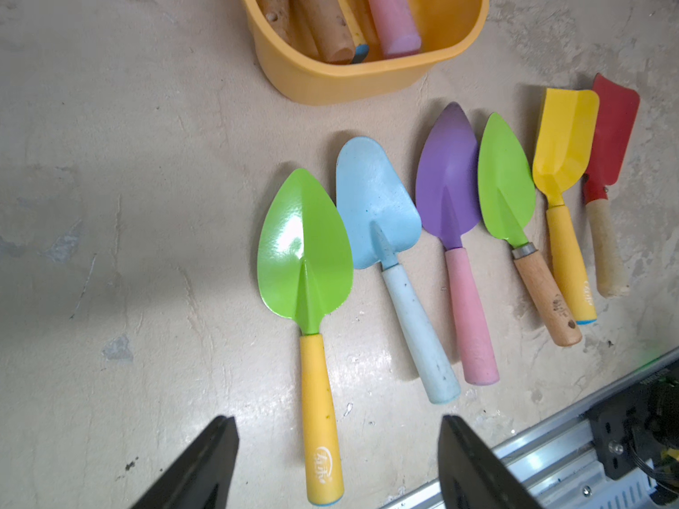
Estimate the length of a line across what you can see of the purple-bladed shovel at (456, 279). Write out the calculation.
Real size: about 20.1 cm
Edges: (441, 113), (465, 379)
Apparent size = sqrt((465 - 441)^2 + (379 - 113)^2) = 267 px
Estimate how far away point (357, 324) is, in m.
0.240
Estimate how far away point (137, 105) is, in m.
0.198
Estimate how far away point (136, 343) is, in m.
0.196
